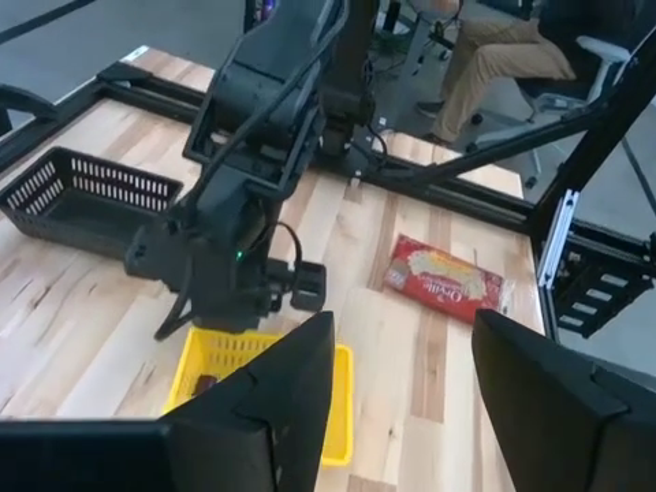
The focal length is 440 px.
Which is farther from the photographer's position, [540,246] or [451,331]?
[540,246]

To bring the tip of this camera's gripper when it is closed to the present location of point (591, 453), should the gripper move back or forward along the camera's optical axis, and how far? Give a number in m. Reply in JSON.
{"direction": "back", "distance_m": 0.051}

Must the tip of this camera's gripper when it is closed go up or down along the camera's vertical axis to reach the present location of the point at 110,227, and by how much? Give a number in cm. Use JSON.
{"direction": "up", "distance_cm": 4.2}

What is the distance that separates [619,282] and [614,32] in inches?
71.93

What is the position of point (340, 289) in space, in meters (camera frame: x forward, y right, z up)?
(0.562, 0.018, -0.055)

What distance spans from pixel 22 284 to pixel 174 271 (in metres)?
0.26

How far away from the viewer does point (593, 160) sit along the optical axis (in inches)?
23.91

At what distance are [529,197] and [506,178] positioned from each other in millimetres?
58

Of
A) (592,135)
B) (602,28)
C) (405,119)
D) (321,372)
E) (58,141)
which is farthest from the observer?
(405,119)

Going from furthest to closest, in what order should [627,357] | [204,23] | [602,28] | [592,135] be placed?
[204,23]
[602,28]
[627,357]
[592,135]

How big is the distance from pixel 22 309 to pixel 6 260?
70 millimetres

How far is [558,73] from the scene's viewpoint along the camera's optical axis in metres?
2.13

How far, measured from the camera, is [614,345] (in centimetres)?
177.2

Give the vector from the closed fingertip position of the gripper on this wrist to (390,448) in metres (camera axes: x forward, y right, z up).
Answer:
(0.325, 0.042, -0.182)

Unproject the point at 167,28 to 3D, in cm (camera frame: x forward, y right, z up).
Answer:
(291.2, -101.1, 138.5)

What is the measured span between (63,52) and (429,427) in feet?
9.04

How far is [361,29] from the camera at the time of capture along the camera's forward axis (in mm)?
532

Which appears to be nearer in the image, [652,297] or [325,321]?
[325,321]

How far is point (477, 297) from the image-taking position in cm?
58.0

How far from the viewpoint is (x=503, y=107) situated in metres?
2.65

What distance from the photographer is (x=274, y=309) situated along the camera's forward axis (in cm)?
43.4

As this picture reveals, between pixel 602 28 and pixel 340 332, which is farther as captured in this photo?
pixel 602 28

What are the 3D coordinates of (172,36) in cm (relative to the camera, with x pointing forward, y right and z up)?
(284.0, -95.3, 130.0)

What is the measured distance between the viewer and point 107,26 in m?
2.75

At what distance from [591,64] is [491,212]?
1890mm

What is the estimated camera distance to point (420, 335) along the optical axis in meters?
0.54

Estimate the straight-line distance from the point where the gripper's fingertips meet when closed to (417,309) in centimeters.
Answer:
47.0
